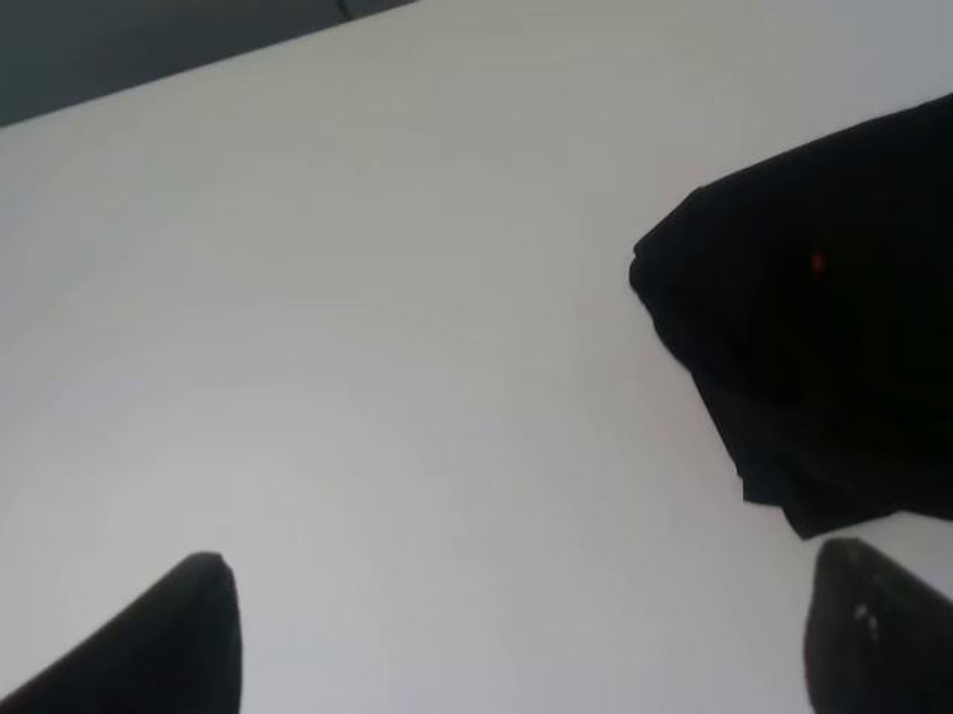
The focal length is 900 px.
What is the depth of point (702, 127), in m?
0.460
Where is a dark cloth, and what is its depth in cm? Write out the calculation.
Pixel: (812, 336)
Edge pixels: (790, 150), (790, 521)
Span in the image = 521 - 150 = 371 px
True span ~ 17.8 cm
Distance = focal length * true span / span in the image = 900 * 17.8 / 371 = 43.2 cm
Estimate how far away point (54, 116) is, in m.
0.523
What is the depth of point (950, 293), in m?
0.422
